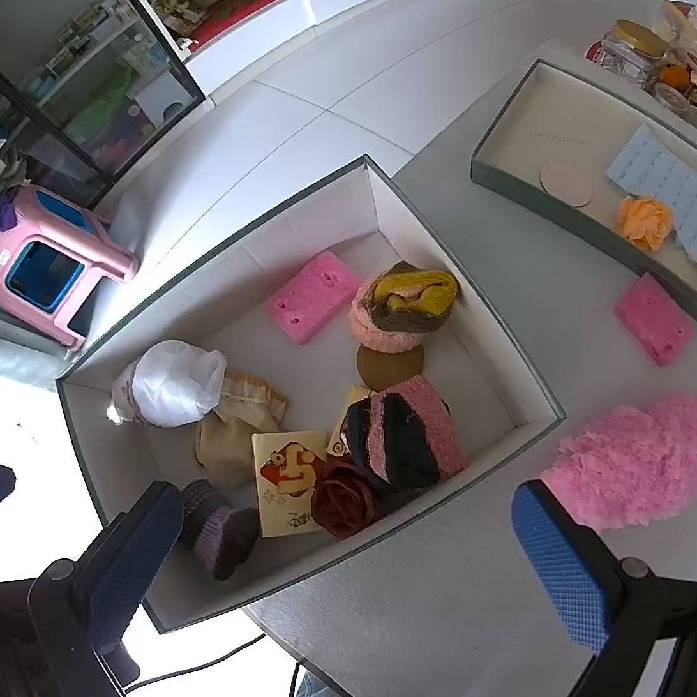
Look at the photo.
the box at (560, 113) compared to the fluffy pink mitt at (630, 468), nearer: the fluffy pink mitt
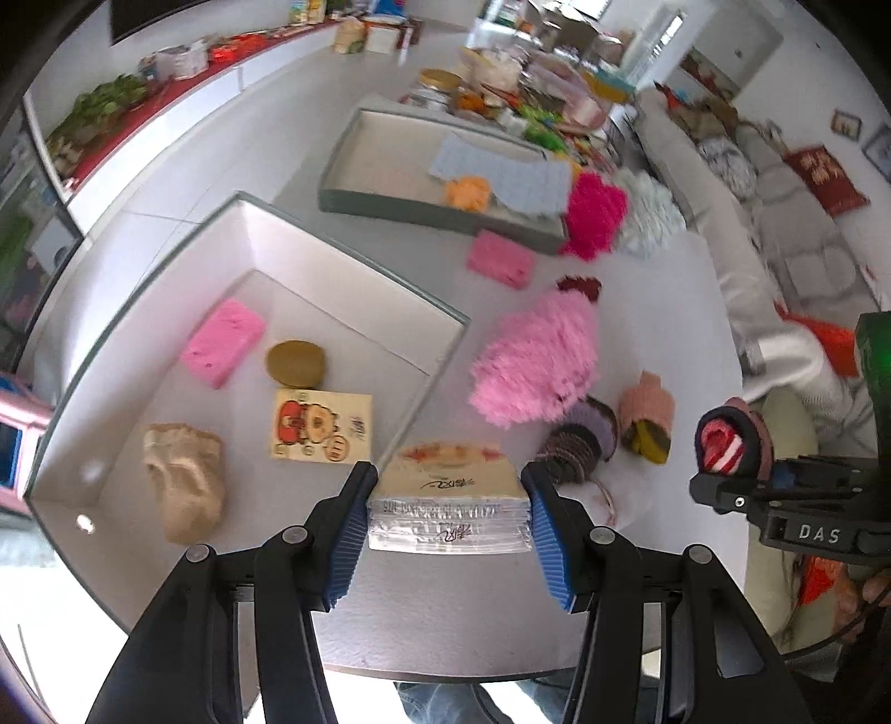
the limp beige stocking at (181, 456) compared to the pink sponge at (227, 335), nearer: the limp beige stocking
